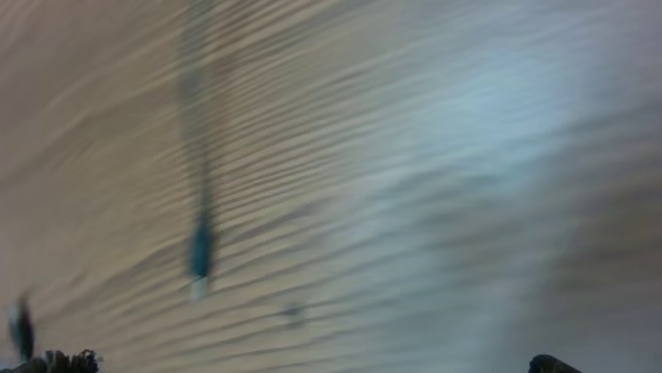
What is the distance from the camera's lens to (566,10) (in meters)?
0.182

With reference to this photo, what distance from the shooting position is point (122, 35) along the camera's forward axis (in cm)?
28.5

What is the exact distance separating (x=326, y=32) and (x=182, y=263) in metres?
0.161

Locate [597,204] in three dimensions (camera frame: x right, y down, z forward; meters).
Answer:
(0.104, 0.007, 0.182)

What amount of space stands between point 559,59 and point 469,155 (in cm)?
5.0

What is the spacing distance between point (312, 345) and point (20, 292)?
0.275 m

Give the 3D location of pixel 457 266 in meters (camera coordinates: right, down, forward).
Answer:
(0.057, 0.036, 0.206)

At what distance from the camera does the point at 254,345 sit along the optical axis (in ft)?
0.845

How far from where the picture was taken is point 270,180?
0.245 metres

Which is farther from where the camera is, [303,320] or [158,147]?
[158,147]

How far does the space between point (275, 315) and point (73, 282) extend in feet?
0.591

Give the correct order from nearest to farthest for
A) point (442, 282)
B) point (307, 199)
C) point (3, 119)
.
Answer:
point (442, 282), point (307, 199), point (3, 119)

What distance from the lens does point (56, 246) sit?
1.087 feet

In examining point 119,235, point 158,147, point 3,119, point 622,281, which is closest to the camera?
point 622,281

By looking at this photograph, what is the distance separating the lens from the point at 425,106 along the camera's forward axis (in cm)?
20.8

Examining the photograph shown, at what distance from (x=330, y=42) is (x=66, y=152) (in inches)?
8.53

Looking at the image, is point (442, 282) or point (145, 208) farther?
point (145, 208)

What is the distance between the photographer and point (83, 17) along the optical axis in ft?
0.980

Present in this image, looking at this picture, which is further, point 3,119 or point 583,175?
point 3,119

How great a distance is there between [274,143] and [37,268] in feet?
0.806

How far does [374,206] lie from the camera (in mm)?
221

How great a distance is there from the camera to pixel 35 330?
1.159 feet

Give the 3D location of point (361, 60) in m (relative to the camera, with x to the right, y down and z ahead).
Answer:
(0.014, -0.059, 0.219)
